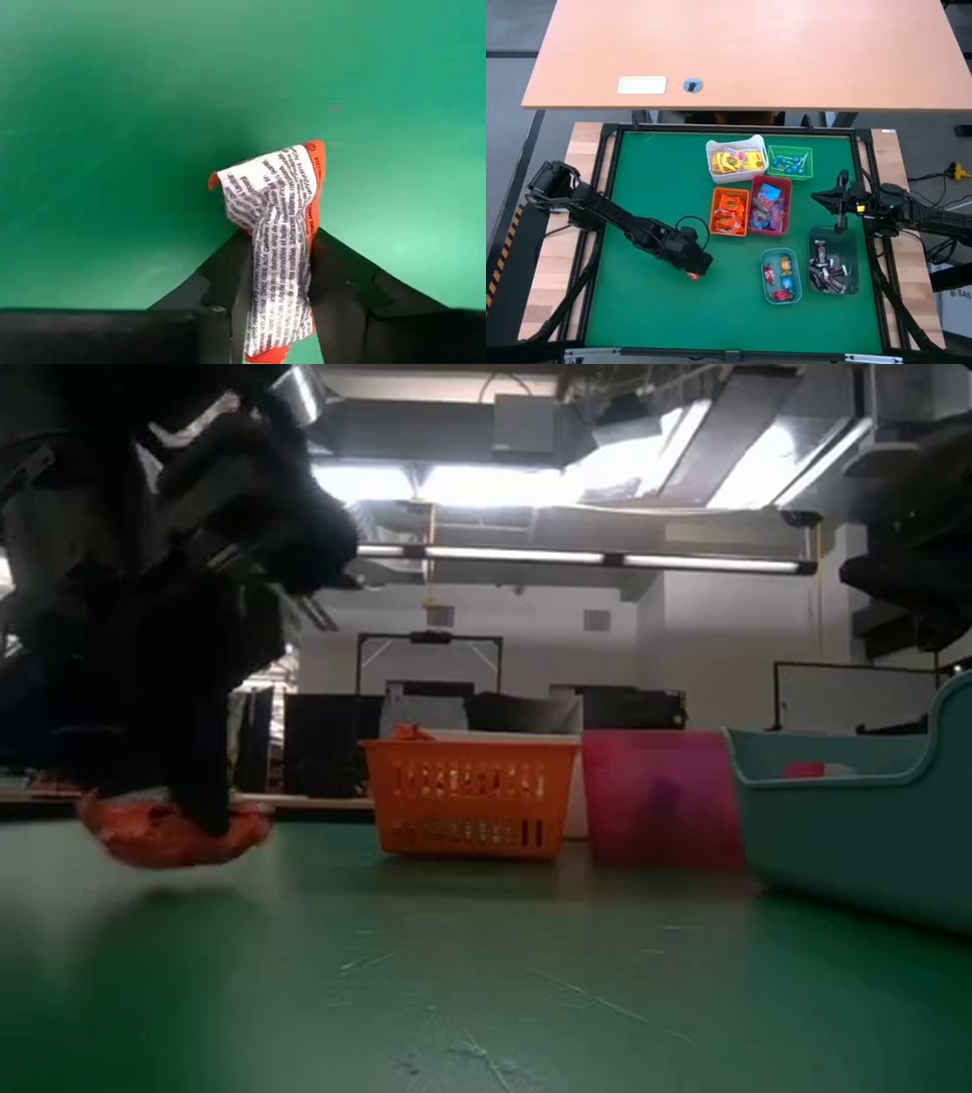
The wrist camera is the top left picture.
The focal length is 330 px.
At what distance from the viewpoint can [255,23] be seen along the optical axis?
0.099 metres

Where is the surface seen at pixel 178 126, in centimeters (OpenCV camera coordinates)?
(-1.9, -1.6, 9.6)

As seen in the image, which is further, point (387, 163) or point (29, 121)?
point (387, 163)

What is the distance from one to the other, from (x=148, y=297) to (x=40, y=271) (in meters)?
0.034

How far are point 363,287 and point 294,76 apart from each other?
0.236 feet

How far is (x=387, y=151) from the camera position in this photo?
141 millimetres

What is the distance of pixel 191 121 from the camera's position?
98mm

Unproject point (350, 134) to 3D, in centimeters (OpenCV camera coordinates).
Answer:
(4.2, -1.8, 12.8)

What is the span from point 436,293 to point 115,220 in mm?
187

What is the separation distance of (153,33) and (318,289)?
0.079 metres

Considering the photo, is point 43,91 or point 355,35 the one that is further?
point 355,35

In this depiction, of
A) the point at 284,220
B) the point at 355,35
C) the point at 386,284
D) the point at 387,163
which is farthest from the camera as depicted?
the point at 387,163

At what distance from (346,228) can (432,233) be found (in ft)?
0.210

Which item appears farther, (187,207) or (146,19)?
(187,207)

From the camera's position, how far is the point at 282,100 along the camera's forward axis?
11.0cm

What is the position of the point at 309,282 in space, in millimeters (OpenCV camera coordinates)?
(18, 28, 90)

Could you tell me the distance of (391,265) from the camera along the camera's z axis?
0.542 ft

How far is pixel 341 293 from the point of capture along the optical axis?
0.222 feet

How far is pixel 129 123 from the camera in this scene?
90 mm

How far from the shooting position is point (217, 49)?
0.095 m

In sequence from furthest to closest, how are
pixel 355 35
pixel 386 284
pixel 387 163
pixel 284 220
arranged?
pixel 387 163, pixel 355 35, pixel 284 220, pixel 386 284

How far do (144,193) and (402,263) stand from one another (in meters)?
0.138

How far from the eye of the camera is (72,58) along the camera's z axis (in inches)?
3.13
